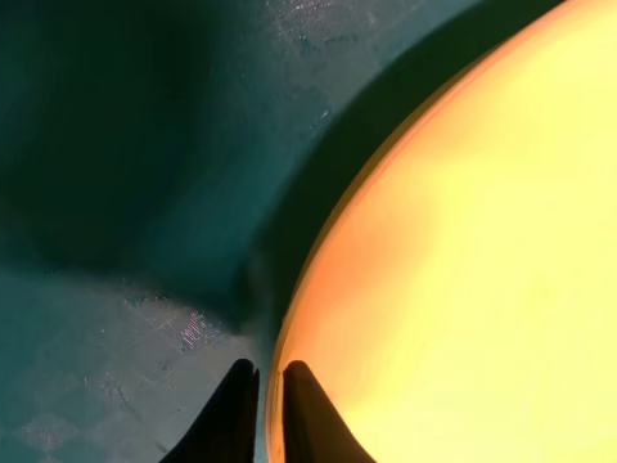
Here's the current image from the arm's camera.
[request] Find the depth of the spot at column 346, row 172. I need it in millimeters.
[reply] 94 mm
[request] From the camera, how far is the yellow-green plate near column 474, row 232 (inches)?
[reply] 4.3 in
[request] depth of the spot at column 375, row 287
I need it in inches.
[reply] 4.3 in
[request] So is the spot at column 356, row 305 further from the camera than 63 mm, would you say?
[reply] Yes
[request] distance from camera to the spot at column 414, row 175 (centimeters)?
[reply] 9.7 cm
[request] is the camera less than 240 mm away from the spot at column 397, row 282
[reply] Yes
